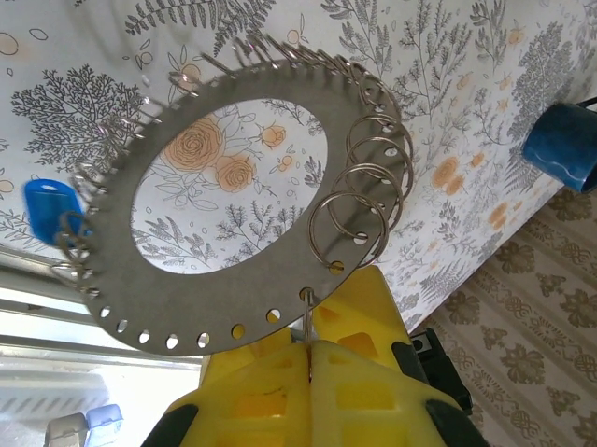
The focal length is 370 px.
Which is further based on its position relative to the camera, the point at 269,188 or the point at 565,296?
the point at 565,296

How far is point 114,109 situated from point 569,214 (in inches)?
30.63

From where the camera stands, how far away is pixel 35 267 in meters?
0.232

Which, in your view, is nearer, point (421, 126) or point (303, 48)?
point (303, 48)

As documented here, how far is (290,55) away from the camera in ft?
0.708

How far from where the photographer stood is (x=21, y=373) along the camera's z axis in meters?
0.269

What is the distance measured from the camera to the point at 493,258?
2.350ft

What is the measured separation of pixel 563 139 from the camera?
422 mm

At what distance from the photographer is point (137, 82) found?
7.59 inches

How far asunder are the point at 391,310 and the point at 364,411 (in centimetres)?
6.2

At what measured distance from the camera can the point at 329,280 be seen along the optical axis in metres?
0.116

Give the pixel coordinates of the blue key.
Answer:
(49, 207)

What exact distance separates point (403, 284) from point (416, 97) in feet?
0.999

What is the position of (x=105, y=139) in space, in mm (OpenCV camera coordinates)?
(-107, -47, 202)

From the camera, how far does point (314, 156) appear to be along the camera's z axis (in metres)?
0.291

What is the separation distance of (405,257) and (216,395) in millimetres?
449

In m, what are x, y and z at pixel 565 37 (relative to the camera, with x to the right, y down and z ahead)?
(0.278, -0.193, 0.372)

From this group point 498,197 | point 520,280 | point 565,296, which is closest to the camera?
point 498,197
